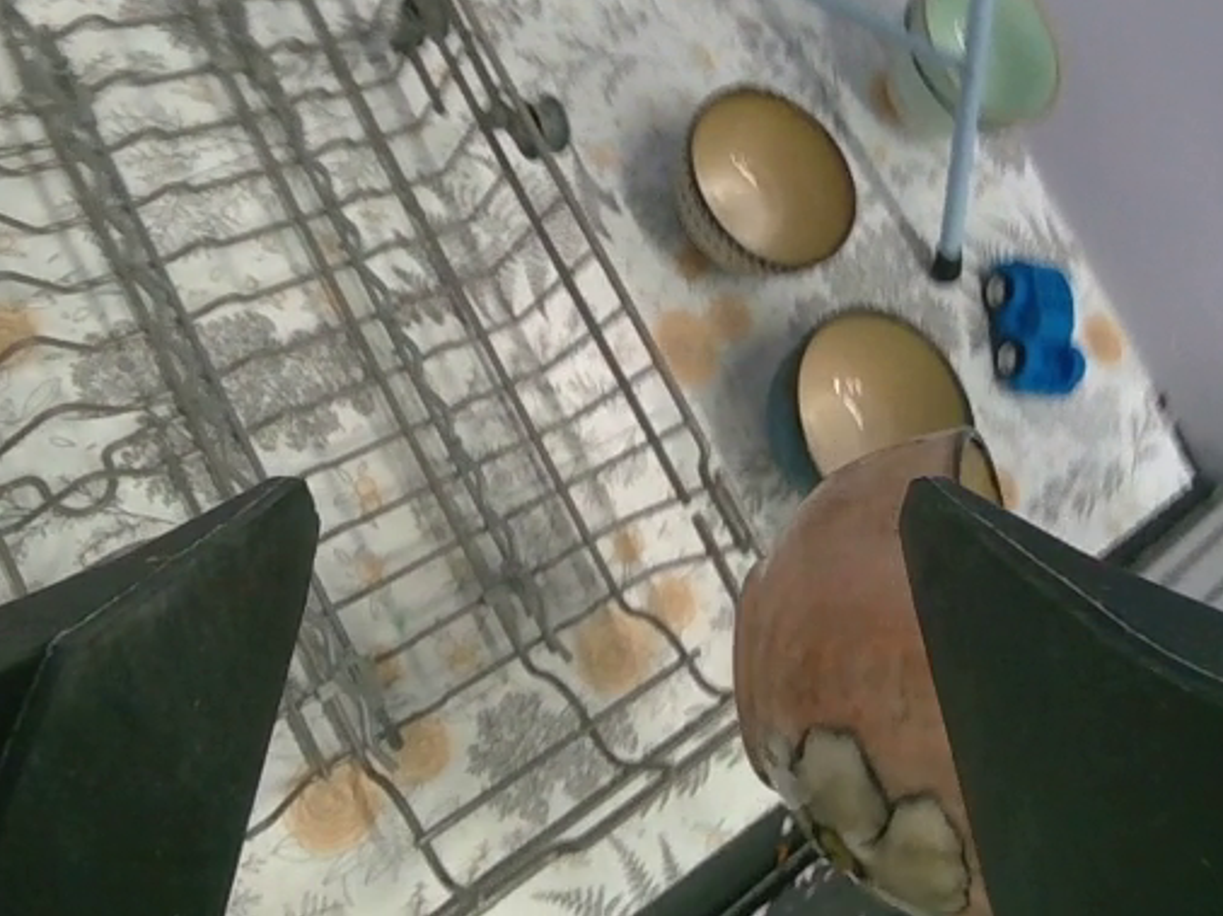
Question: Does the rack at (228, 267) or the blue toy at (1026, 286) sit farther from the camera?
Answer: The blue toy

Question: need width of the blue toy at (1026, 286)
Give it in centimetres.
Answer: Around 5.6 centimetres

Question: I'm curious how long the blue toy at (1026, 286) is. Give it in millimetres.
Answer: Around 91 millimetres

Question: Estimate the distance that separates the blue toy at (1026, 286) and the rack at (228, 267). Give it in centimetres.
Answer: Around 50.0 centimetres

